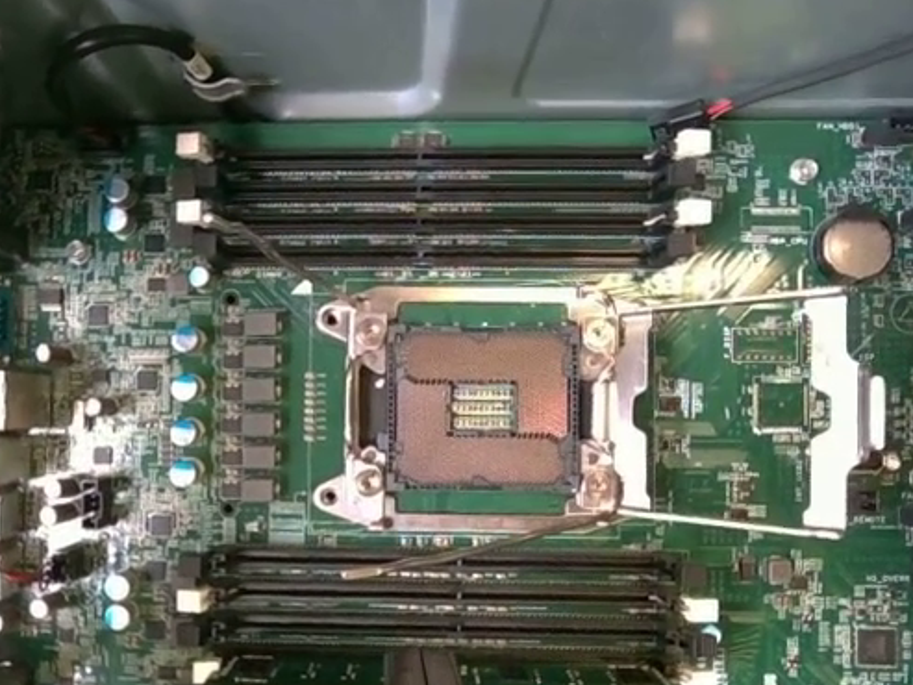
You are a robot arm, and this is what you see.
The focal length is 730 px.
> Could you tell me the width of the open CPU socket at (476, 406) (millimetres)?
86 mm
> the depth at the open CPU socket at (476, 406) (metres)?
0.23 m
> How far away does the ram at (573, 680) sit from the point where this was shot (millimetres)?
207 mm
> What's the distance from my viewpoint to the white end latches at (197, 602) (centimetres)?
21 cm
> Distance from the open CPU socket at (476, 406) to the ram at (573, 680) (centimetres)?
8 cm
